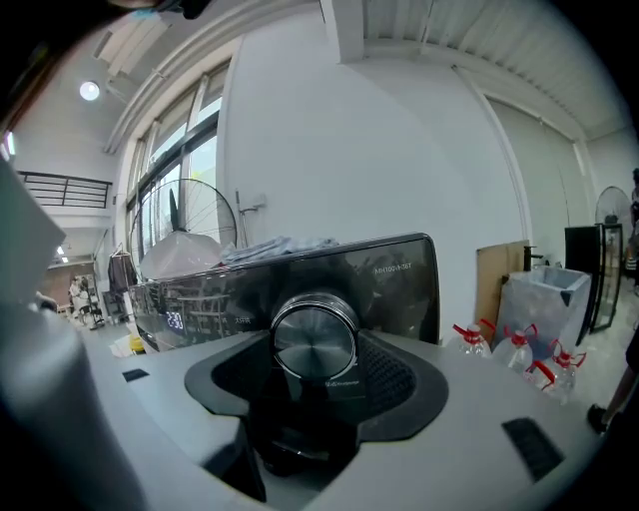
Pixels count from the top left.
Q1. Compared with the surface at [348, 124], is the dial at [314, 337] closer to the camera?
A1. yes

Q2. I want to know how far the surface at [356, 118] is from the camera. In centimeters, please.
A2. The camera is 76.5 cm from the surface at [356, 118].

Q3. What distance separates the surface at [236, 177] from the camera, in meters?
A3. Its depth is about 0.937 m.

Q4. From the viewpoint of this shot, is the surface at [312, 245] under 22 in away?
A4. yes

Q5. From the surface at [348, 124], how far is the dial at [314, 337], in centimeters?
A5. Roughly 114.3 cm in a straight line.

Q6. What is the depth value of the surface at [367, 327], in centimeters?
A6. Depth: 10.8 cm.

